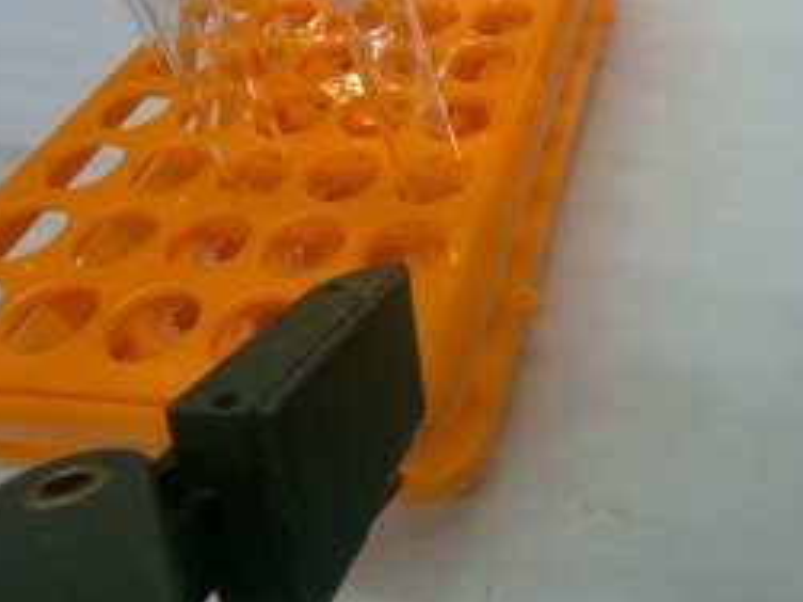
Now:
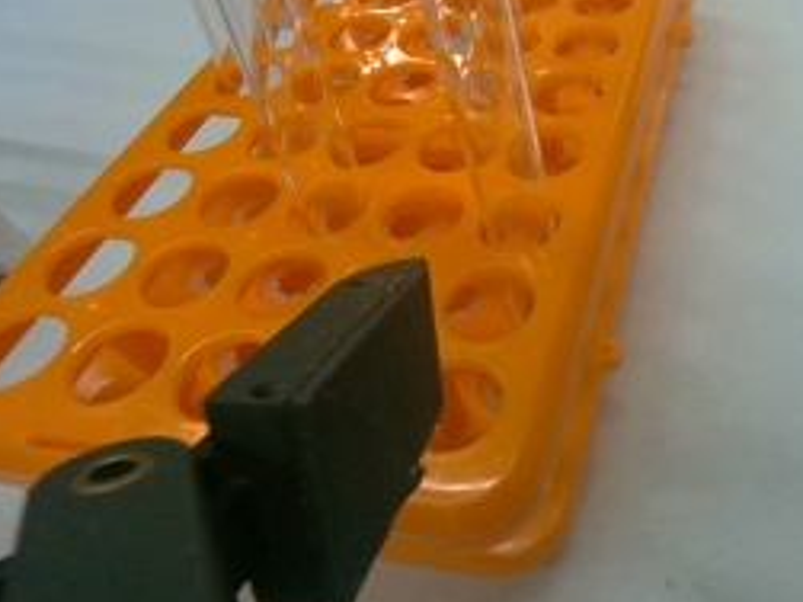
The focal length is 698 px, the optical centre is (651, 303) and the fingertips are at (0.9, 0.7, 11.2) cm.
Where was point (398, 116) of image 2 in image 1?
[323, 89]
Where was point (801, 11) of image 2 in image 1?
out of view
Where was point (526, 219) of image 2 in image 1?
[440, 177]
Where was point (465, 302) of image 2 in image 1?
[381, 248]
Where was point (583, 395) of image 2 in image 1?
[495, 335]
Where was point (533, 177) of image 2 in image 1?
[446, 141]
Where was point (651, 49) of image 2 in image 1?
[567, 26]
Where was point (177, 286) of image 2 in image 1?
[108, 247]
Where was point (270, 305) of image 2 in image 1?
[198, 261]
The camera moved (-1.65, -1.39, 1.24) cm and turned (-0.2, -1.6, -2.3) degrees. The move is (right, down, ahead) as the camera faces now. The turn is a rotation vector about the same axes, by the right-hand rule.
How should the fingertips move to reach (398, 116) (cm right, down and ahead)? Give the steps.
Match in image 1: (323, 89)
Lens distortion: small
Corrected for the turn = (323, 89) rotated by (0.2, 1.6, 2.3) degrees = (355, 77)
Parallax in x = 355 − 398 = -43 px
Pixels from centre = 355 − 651 = -296 px
Depth = (focal length × move right − pixels from centre × move ahead) / parallax = (698 × (-1.65) − (-296) × 1.24) / (-43) = (-1151.7 − (-367.04)) / (-43) = -784.66 / (-43) = 18.2 cm
Right of the camera = (x − centre x) × depth / focal length = (398 − 651) × 18.2 / 698 = -6.6 cm
Down from the camera = (y − centre y) × depth / focal length = (116 − 303) × 18.2 / 698 = -4.9 cm
Offset = (right, down, depth) − fingertips = (-6.6, -4.9, 18.2) − (0.9, 0.7, 11.2) = (-7.5, -5.6, 7.0) cm
Between the fingers? no
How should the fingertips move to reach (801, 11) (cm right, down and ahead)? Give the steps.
Match in image 1: out of view, so can't triangulate
Estimated depth ≈ 28.9 cm
Right of the camera = (x − centre x) × depth / focal length = (801 − 651) × 28.9 / 698 = 6.2 cm
Down from the camera = (y − centre y) × depth / focal length = (11 − 303) × 28.9 / 698 = -12.1 cm
Offset = (right, down, depth) − fingertips = (6.2, -12.1, 28.9) − (0.9, 0.7, 11.2) = (5.3, -12.8, 17.7) cm
Between the fingers? no
